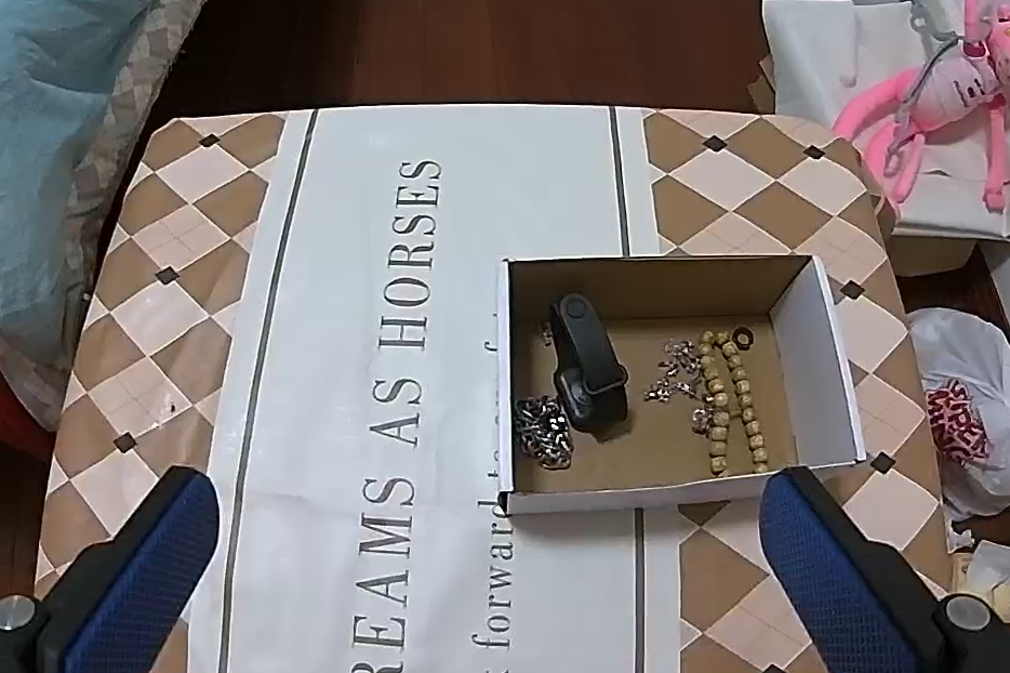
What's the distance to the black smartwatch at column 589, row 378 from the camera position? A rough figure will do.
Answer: Somewhere near 13 inches.
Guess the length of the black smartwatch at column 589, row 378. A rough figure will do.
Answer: About 3 inches, I think.
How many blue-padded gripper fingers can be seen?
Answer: Two
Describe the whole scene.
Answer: A table has a brown and pale pink diamond-patterned cover with a white, lettered strip down the middle. On it is a white box with a brown inside, holding a black wristband device, a string of tan beads and some small shiny pieces. A pink long-limbed toy and a white plastic bag are off to the right, and light blue fabric is at the left.
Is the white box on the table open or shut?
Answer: Open
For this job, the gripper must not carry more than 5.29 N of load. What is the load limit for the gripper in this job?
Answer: 5.29 N
